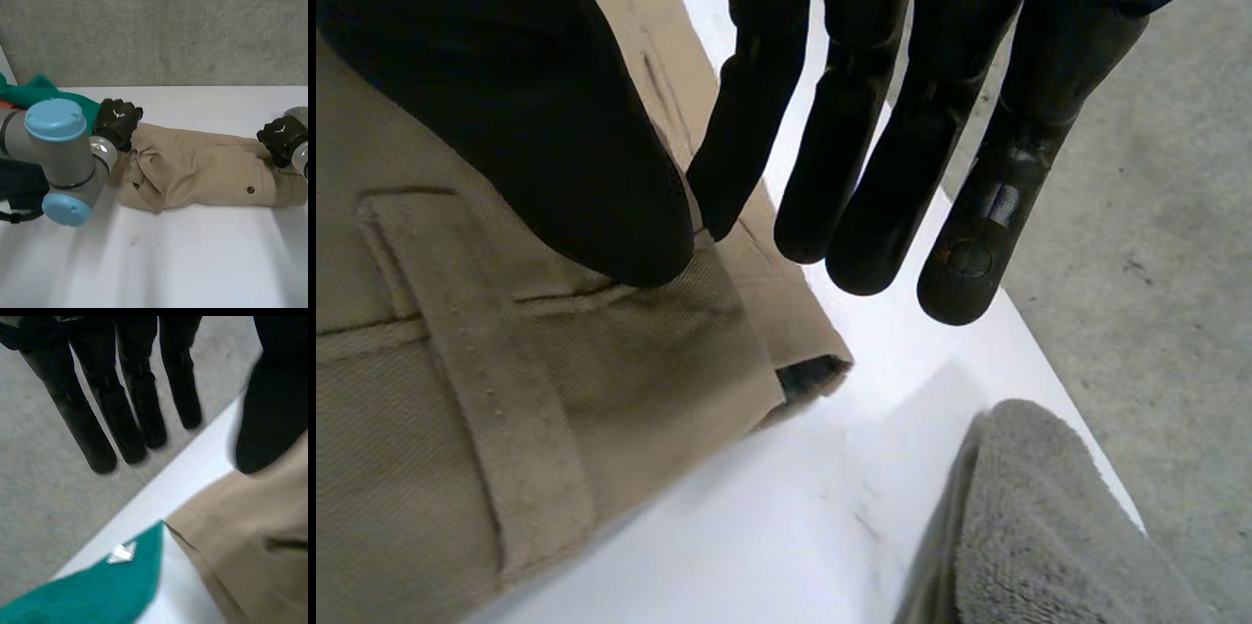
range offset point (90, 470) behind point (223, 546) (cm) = 33
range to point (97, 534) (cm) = 58
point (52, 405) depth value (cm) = 55
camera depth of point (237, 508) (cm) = 29
